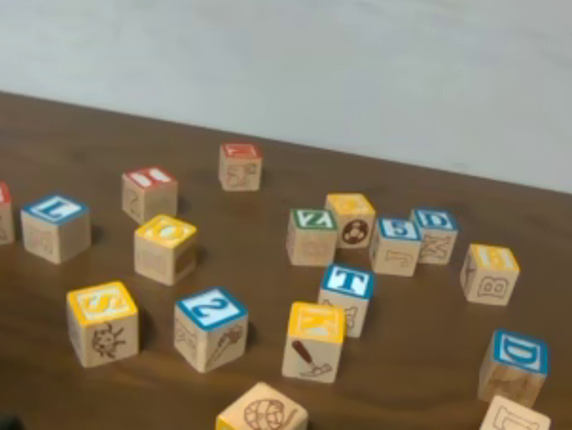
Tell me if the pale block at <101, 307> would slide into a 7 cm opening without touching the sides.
yes
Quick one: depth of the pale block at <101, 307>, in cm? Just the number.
31.8
